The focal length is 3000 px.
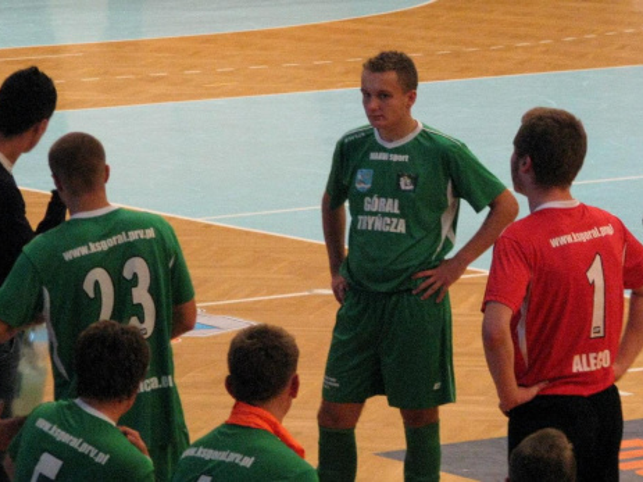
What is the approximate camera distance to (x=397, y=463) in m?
13.3

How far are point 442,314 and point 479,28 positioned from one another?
109ft

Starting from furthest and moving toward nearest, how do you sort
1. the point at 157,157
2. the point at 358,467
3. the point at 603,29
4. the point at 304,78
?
the point at 603,29
the point at 304,78
the point at 157,157
the point at 358,467

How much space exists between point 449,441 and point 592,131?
1584 cm

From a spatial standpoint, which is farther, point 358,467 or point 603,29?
point 603,29

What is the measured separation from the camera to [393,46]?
39909 mm

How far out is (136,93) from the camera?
114 ft

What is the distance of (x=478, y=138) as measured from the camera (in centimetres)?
2877

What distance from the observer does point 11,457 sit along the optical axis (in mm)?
9505

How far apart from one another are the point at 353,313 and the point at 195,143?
17901 millimetres

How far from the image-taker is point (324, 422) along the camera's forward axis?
11383mm

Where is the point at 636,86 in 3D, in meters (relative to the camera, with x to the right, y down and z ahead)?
(3.61, -1.77, 34.42)

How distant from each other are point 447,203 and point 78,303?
2.41 m

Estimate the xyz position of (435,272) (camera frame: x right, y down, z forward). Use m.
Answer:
(0.42, 0.12, 11.10)

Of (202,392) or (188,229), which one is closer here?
(202,392)

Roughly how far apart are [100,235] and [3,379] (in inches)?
53.5

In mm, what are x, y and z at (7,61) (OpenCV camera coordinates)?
(-4091, -2335, 39146)

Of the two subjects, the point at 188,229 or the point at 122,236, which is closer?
the point at 122,236

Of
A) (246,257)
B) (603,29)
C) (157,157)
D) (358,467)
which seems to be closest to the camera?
(358,467)

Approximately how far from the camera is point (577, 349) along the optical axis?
9064 mm

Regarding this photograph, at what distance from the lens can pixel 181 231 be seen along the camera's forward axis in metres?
22.3

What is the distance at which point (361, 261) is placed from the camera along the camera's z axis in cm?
1117

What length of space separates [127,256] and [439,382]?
7.90ft
